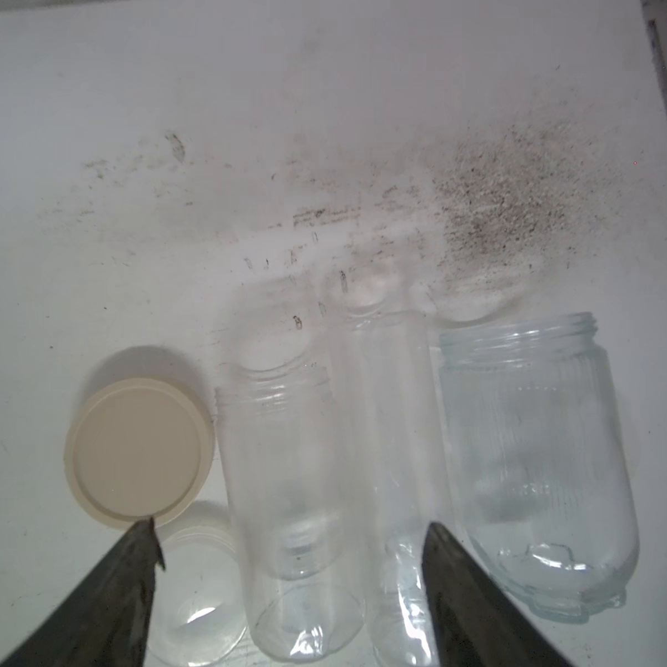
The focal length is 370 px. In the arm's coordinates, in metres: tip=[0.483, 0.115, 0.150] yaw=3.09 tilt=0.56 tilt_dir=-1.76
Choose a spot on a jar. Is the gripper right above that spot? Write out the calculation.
Jar: pixel (289, 482)
Spot straight below the gripper: (270, 440)
Gap right in the picture ~ 0.012 m
Gap up in the picture ~ -0.024 m
Picture right, in the arm's axes = (cos(yaw), sin(yaw)) = (cos(3.09), sin(3.09)) = (-0.999, 0.052)
Picture up, in the arm's axes = (-sin(yaw), cos(yaw)) = (-0.052, -0.999)
Move = gap right * picture right + gap up * picture up = 0.012 * (-0.999, 0.052) + (-0.024) * (-0.052, -0.999) = (-0.011, 0.025) m
Goal = tip + move = (0.483, 0.115) + (-0.011, 0.025) = (0.472, 0.140) m
Distance to move = sqrt((-0.011)**2 + 0.025**2) = 0.027 m
Lined up (within 0.02 m)? 0.027 >= 0.02, so no
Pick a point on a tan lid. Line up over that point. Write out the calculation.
Tan lid: pixel (141, 436)
Spot straight below the gripper: (270, 440)
Gap right in the picture ~ -0.075 m
Gap up in the picture ~ 0.004 m
Picture right, in the arm's axes = (cos(yaw), sin(yaw)) = (cos(3.09), sin(3.09)) = (-0.999, 0.052)
Picture up, in the arm's axes = (-sin(yaw), cos(yaw)) = (-0.052, -0.999)
Move = gap right * picture right + gap up * picture up = -0.075 * (-0.999, 0.052) + 0.004 * (-0.052, -0.999) = (0.075, -0.008) m
Goal = tip + move = (0.483, 0.115) + (0.075, -0.008) = (0.558, 0.107) m
Distance to move = sqrt(0.075**2 + (-0.008)**2) = 0.075 m
Already lined up (within 0.02 m)? 0.075 >= 0.02, so no
